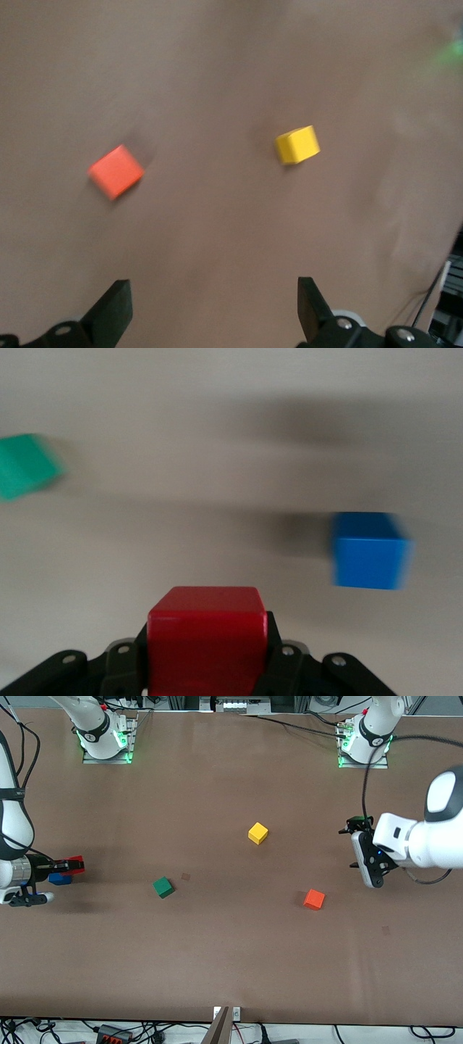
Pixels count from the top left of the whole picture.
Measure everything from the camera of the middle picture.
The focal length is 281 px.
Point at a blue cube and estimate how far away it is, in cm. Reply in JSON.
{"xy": [369, 550], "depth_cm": 21.8}
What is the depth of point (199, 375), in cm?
23.7
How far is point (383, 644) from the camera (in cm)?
31.6
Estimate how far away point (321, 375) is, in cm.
21.7
